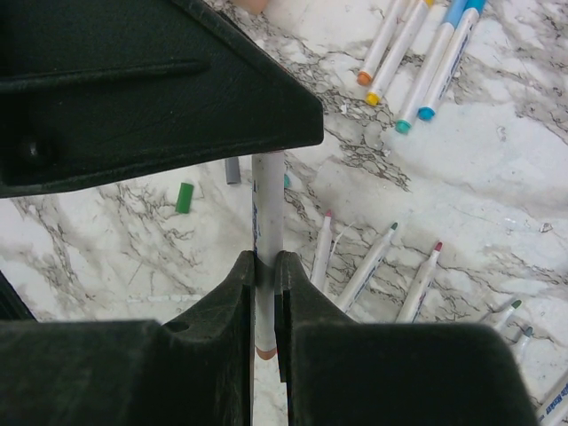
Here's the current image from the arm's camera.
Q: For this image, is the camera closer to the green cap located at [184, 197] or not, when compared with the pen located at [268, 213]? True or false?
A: false
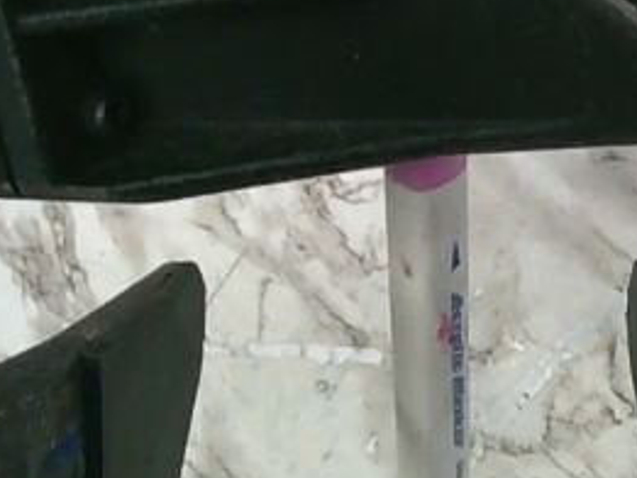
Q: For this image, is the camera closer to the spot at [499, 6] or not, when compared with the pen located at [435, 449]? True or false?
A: true
